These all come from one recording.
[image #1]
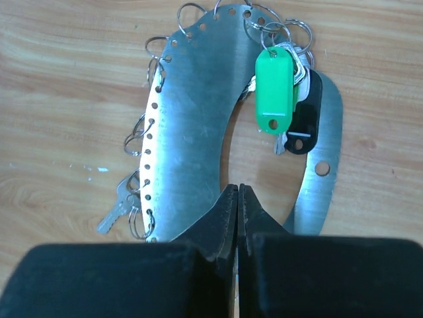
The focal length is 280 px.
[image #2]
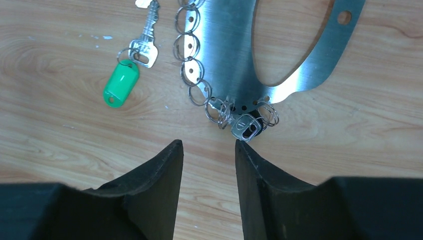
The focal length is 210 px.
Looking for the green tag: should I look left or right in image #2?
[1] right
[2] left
2
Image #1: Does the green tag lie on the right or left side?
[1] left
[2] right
2
